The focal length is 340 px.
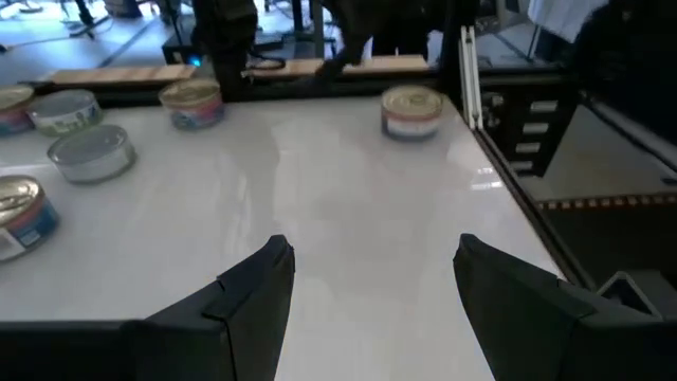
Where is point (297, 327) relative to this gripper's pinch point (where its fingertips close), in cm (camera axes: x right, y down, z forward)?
(-4.4, 8.6, 15.8)

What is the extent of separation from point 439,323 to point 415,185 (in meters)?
0.169

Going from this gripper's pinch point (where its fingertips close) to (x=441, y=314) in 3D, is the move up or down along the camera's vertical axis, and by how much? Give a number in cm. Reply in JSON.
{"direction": "down", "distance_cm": 7.8}

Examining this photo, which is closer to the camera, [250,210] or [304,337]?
[304,337]

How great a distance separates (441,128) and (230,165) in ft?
0.967

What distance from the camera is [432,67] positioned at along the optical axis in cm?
59.3

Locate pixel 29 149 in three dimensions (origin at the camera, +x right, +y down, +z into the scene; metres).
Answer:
(-0.431, -0.061, 0.468)

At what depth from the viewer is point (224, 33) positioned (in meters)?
0.489

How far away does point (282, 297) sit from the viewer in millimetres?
90

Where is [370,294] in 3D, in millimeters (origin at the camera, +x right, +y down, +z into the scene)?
(25, 85, 289)

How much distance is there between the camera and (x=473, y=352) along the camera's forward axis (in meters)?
0.251

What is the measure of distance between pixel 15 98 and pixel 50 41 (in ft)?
12.678

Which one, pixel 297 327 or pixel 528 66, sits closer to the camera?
pixel 297 327

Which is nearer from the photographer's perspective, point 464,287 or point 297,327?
point 464,287

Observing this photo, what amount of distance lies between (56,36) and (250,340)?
456.2 centimetres

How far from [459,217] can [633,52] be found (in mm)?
456

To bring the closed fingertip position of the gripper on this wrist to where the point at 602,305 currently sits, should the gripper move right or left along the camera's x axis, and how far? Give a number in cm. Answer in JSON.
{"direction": "right", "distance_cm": 3.8}

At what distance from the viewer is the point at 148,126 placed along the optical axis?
513 millimetres

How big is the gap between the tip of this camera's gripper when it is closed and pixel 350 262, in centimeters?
21.0

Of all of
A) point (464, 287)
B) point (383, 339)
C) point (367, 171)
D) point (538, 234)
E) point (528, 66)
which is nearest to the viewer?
point (464, 287)

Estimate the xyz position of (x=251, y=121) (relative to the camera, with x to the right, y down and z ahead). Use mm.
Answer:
(-136, -109, 517)

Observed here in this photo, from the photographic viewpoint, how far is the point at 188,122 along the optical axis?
490mm

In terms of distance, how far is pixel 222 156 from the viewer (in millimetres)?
449

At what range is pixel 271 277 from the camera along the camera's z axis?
80 millimetres

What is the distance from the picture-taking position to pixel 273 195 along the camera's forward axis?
0.388 m

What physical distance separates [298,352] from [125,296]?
0.161m

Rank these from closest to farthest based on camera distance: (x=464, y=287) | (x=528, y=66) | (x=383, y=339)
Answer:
(x=464, y=287), (x=383, y=339), (x=528, y=66)
